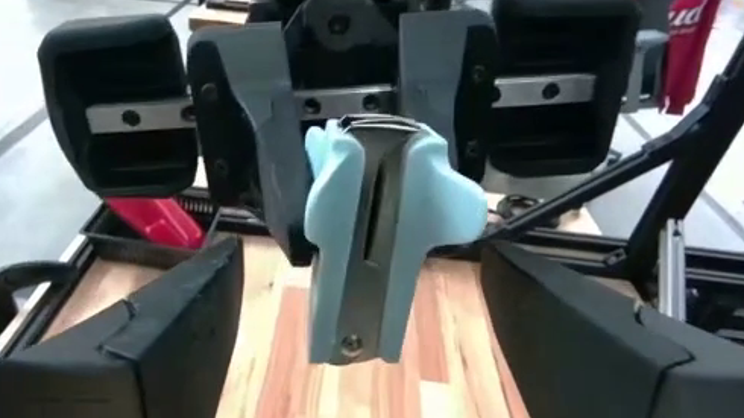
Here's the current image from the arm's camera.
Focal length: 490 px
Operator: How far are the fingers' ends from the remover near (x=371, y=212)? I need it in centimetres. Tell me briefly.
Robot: Approximately 2.0 cm.
